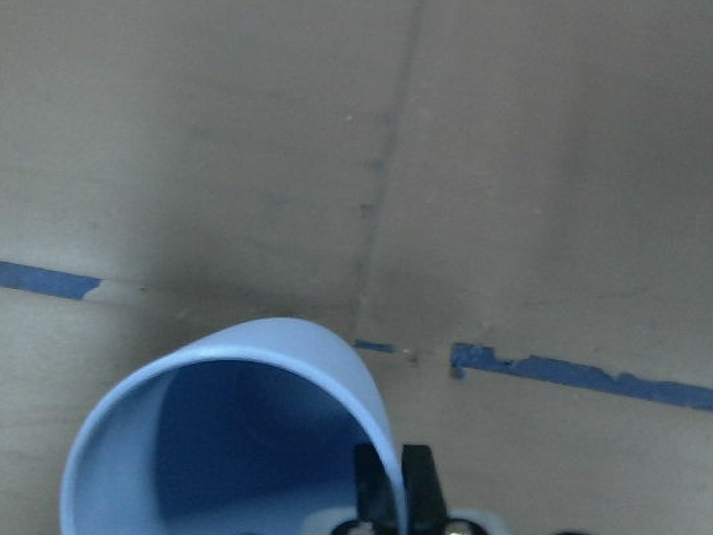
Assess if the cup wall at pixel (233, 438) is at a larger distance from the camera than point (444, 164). Nope
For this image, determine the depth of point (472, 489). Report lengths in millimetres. 268 mm
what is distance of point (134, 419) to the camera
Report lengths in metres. 0.166 m
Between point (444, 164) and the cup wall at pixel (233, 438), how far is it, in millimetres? 136 mm
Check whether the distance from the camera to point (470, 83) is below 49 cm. Yep
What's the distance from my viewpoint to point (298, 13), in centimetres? 24.3 cm
